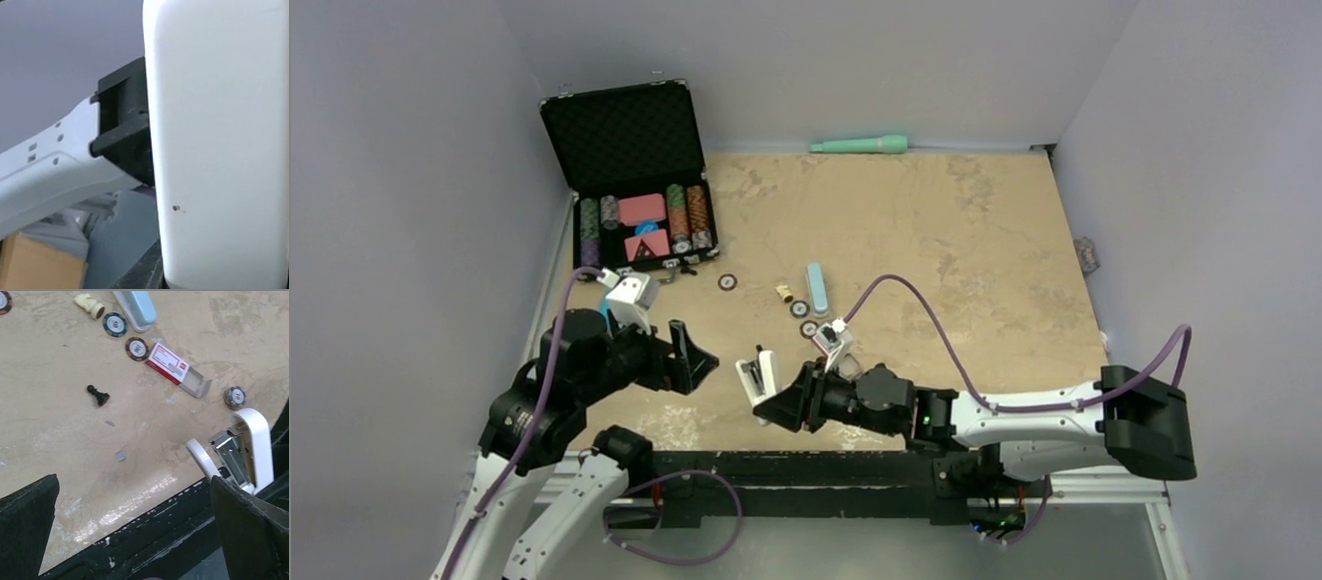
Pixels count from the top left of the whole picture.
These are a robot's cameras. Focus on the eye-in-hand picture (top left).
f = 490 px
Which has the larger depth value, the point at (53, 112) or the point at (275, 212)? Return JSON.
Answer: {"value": "point at (53, 112)"}
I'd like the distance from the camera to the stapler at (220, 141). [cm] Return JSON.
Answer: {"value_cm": 8.9}
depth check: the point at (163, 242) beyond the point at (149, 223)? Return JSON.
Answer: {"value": false}
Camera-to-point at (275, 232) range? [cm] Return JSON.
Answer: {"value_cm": 9.5}
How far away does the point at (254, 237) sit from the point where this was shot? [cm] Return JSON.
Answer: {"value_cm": 9.6}
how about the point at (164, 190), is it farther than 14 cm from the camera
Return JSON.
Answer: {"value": false}
